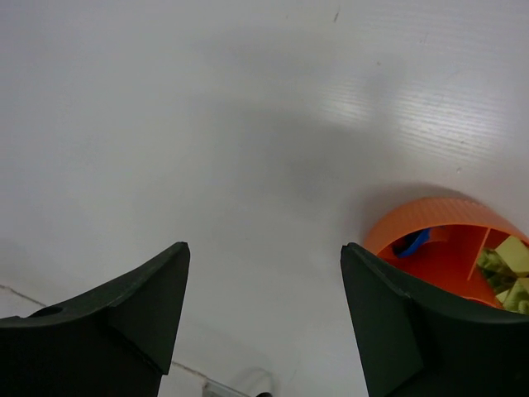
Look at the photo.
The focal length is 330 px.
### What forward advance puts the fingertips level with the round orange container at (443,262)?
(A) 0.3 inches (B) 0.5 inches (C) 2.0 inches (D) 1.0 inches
C

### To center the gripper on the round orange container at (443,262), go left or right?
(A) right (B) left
A

